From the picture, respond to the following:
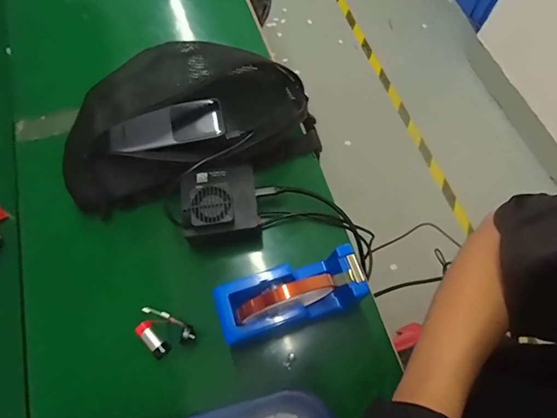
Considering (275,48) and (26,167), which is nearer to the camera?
(26,167)

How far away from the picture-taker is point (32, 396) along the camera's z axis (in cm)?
40.0

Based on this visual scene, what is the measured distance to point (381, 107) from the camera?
137.0 cm

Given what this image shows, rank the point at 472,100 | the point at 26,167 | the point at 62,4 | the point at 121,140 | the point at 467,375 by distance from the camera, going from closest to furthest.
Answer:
the point at 467,375
the point at 121,140
the point at 26,167
the point at 62,4
the point at 472,100

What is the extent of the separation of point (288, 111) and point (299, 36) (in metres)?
1.167

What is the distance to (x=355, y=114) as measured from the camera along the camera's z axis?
4.493 ft

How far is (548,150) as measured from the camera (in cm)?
128.6

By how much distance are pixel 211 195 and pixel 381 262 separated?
0.910m

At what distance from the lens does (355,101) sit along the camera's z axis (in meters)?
1.397

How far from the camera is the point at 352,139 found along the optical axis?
1323 millimetres

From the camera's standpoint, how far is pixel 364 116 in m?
1.356

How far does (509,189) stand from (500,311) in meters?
1.315

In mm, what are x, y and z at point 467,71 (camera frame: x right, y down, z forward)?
(696, -511, 1437)

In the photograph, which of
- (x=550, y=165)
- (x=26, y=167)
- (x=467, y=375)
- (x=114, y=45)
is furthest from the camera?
(x=550, y=165)

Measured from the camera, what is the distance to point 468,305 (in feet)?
1.007

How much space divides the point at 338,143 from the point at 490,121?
0.593 metres

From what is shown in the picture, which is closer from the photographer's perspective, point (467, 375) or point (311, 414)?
point (467, 375)

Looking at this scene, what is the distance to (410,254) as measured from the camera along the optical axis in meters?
1.193

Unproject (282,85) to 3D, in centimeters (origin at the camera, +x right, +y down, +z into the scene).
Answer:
(0.5, -16.0, 50.5)

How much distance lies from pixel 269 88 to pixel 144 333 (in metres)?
0.313

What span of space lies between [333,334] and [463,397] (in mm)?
154

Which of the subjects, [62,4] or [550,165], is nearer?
[62,4]

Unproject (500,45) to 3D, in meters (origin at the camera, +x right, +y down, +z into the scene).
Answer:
(0.773, -0.571, 1.352)
